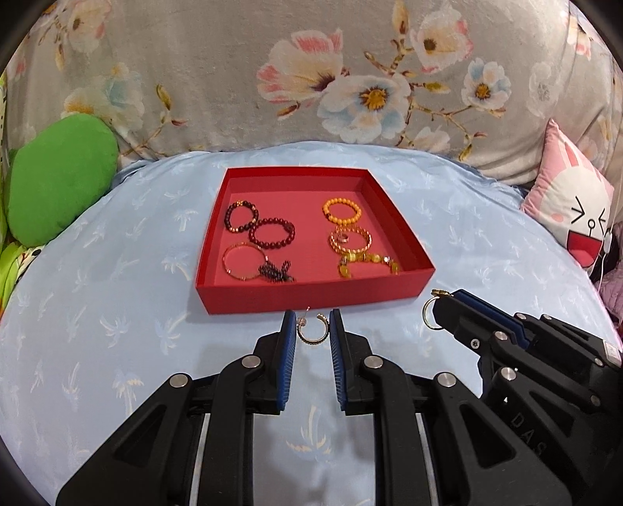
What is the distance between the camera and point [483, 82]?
about 14.5 inches
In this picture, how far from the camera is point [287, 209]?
about 14.4 inches
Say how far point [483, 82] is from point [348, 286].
about 24.7 inches
